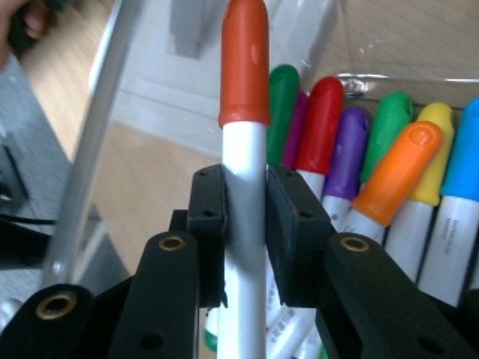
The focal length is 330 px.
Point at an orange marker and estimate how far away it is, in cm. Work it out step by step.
Position in the image: (400, 168)
Opposite edges: (375, 169), (410, 191)
Size in the image = √((410 - 375)² + (191 - 169)²) = 41 px
Actual size ≈ 1.7 cm
Depth = focal length · actual size / size in the image = 330 · 1.7 / 41 = 13.7 cm
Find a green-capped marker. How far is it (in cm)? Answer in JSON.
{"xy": [283, 75], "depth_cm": 15.3}
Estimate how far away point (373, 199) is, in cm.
14.4
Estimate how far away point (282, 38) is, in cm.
20.2
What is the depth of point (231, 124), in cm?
10.8
